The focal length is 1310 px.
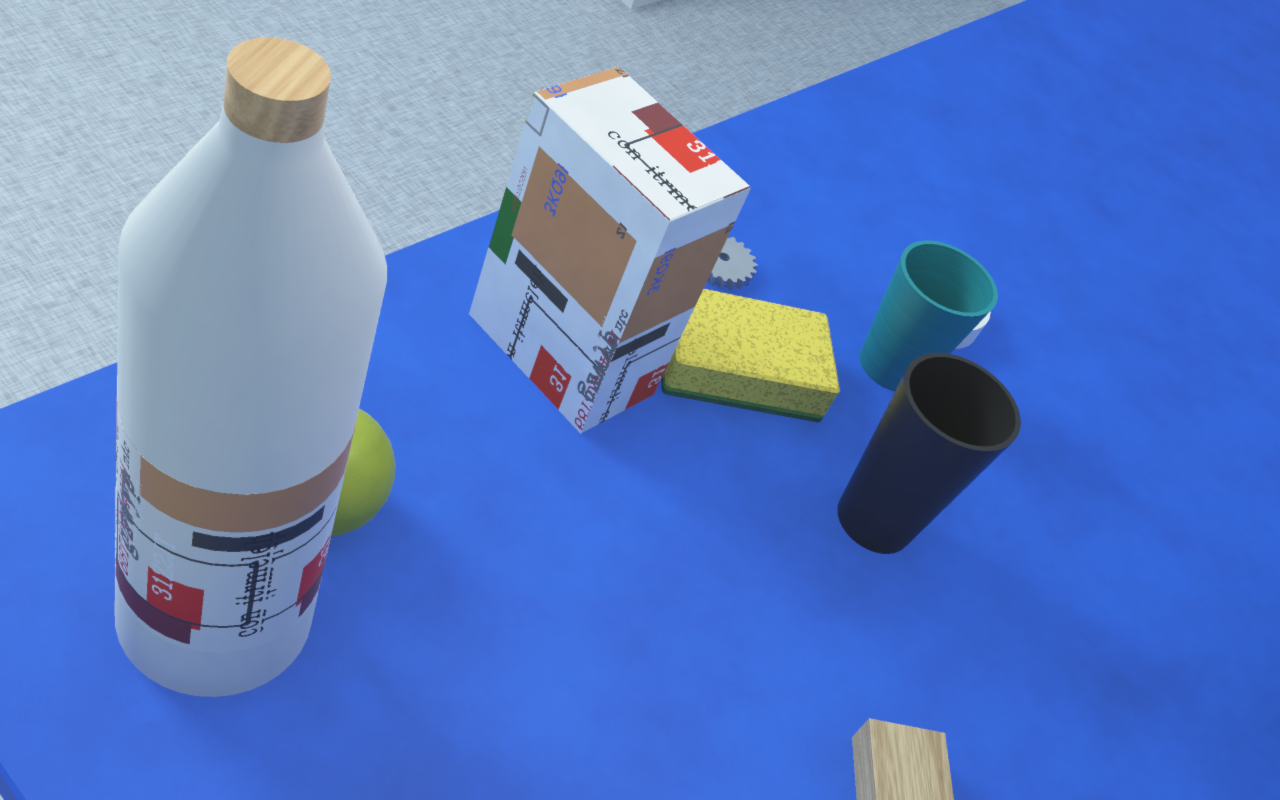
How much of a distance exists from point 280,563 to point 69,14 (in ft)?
6.322

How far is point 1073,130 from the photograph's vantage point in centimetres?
114.7

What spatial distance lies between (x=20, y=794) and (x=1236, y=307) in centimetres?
91.7

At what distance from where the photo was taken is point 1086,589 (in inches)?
31.11

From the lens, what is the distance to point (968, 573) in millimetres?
770

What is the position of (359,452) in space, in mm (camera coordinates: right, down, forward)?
(-133, 25, 622)

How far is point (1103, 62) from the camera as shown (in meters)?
1.249

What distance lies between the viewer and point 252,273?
0.409m

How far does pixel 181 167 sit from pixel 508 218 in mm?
316

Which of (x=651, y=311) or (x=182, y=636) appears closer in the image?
(x=182, y=636)

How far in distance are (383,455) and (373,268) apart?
20.4cm

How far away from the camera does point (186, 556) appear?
504 mm

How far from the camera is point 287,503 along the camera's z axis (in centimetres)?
49.0

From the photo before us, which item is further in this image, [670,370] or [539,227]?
[670,370]

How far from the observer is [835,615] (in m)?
0.720

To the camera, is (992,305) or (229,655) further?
(992,305)

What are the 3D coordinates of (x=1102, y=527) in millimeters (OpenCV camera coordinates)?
(293, 81, 830)
